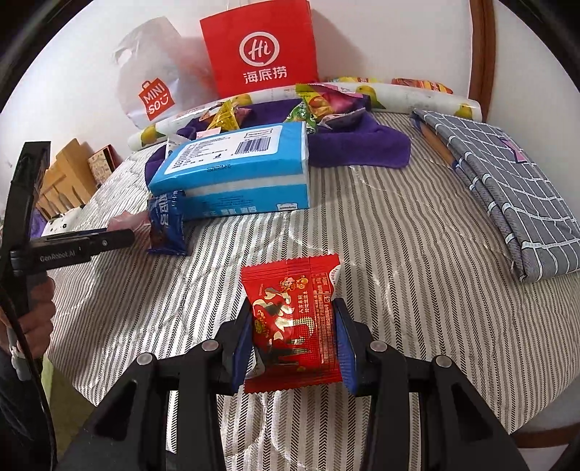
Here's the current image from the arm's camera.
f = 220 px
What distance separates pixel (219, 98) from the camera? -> Its depth is about 0.438 metres.
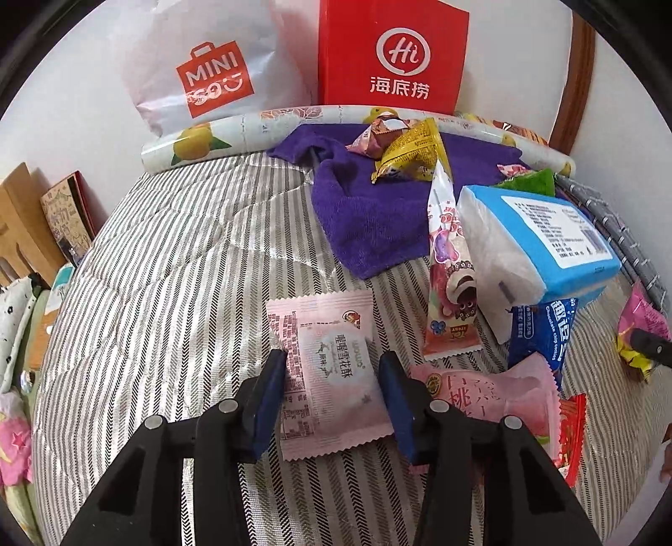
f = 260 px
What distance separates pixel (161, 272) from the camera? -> Its depth is about 0.163 metres.
